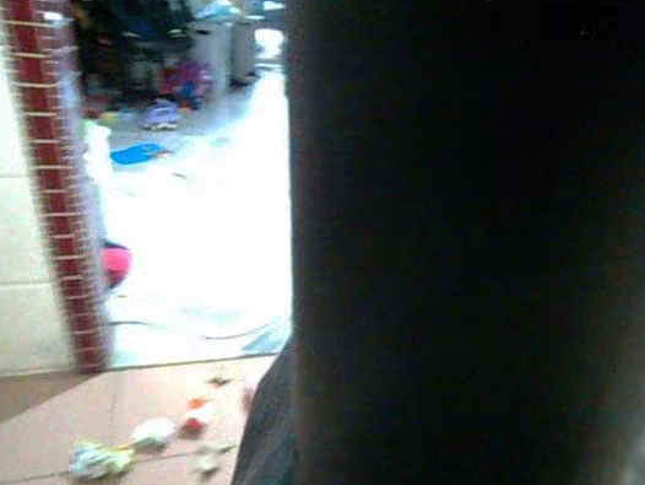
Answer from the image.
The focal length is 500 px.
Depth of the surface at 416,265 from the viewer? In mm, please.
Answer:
61 mm
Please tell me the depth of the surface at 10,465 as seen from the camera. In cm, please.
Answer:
91.3 cm
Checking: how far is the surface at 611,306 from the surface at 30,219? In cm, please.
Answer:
105.1 cm
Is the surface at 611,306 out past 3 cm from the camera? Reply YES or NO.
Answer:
YES
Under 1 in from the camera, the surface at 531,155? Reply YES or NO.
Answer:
NO
